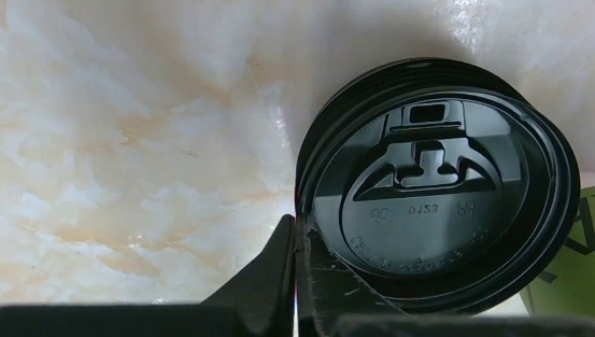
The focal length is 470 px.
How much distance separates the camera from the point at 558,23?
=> roughly 16.9 centimeters
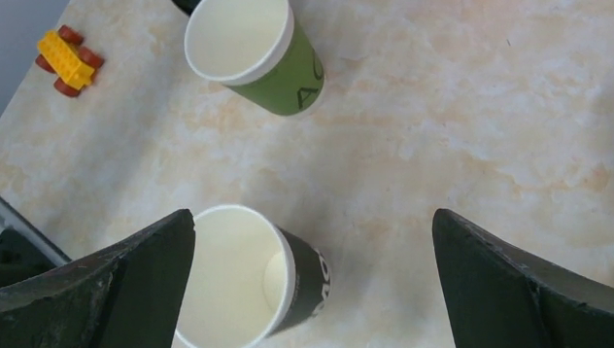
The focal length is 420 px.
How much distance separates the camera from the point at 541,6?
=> roughly 32.6 centimeters
